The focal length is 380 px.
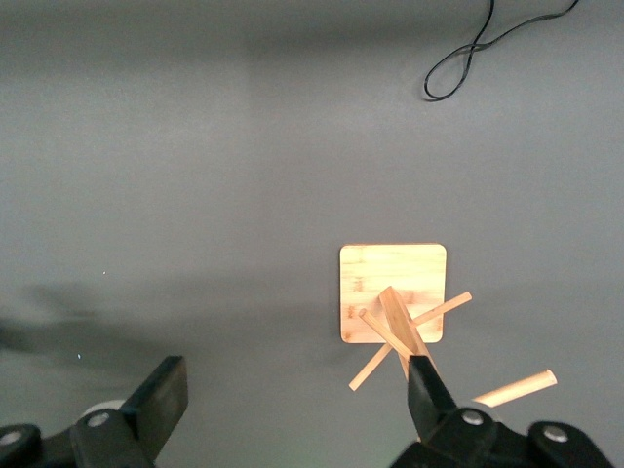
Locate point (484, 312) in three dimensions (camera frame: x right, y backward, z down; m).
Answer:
(0.268, -0.594, 0.122)

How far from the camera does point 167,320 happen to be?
24.30 inches

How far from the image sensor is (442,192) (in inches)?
22.06

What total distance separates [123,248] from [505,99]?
61.7 cm

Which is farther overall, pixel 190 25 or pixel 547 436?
pixel 190 25

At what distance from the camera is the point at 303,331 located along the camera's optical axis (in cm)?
61.2

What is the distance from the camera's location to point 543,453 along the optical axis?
3.54 inches

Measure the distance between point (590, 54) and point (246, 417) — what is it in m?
0.764

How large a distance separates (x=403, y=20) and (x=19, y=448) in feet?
1.912

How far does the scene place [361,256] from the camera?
573 millimetres

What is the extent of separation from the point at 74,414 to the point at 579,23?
1.001 m

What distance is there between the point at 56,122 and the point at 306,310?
0.477 m

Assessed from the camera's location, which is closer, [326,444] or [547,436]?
[547,436]

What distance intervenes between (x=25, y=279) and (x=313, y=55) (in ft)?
1.905

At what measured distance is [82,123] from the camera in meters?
0.561

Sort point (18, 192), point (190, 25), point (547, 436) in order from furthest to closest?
point (18, 192)
point (190, 25)
point (547, 436)

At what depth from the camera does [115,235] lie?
593 mm

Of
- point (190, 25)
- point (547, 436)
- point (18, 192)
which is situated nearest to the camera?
point (547, 436)

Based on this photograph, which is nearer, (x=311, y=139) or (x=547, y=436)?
(x=547, y=436)

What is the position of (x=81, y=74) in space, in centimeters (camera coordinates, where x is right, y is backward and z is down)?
(-34.2, -54.8, -23.6)

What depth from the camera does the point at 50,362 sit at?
64.1 centimetres

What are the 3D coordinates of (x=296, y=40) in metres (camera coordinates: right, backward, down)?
(-0.025, -0.527, -0.274)

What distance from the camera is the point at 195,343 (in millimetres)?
623
